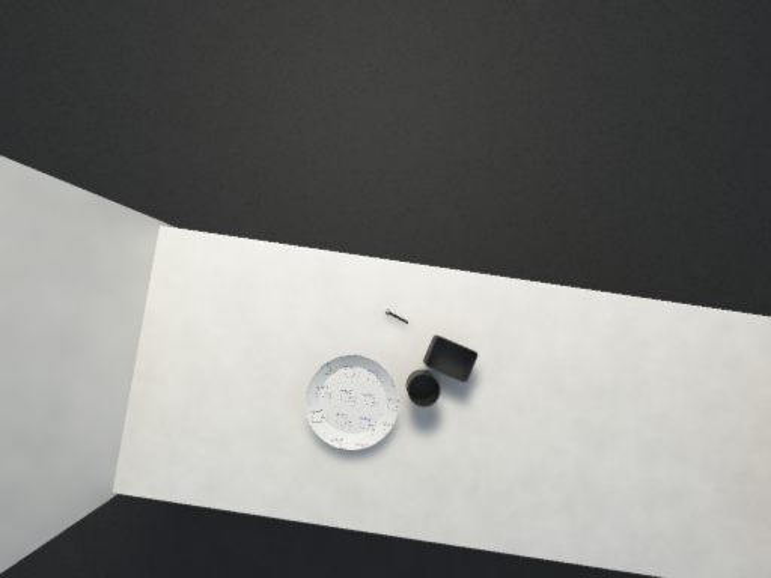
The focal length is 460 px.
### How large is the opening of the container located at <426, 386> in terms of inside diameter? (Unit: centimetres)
6.0 centimeters

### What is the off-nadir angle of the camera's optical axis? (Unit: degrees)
3 deg

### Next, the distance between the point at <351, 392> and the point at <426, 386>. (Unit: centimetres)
15.9 centimeters

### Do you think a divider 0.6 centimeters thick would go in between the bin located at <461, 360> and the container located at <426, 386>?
yes

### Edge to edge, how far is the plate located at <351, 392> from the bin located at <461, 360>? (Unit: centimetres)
7.2 centimeters

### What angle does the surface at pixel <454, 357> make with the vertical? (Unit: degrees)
90 deg

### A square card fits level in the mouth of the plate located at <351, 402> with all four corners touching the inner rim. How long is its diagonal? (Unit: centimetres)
19.2 centimeters

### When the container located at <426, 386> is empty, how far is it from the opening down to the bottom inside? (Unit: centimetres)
6.1 centimeters

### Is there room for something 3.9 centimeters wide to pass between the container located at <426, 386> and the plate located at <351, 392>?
no

